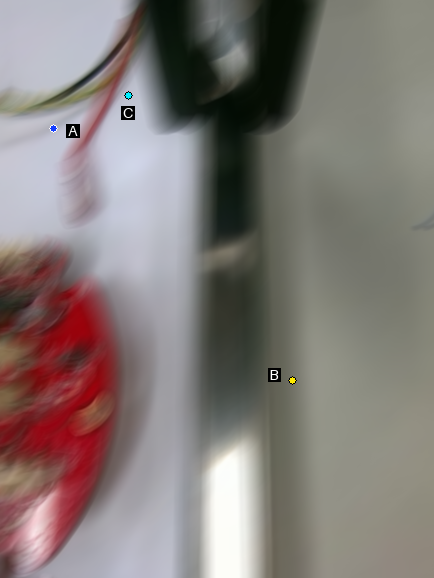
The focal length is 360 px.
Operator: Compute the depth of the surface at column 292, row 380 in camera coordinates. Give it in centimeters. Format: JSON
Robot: {"value_cm": 10.4}
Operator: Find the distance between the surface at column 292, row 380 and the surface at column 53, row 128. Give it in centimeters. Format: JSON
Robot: {"value_cm": 14.1}
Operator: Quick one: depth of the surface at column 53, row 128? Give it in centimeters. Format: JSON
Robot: {"value_cm": 15.1}
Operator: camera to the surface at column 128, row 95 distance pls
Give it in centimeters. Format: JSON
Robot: {"value_cm": 14.9}
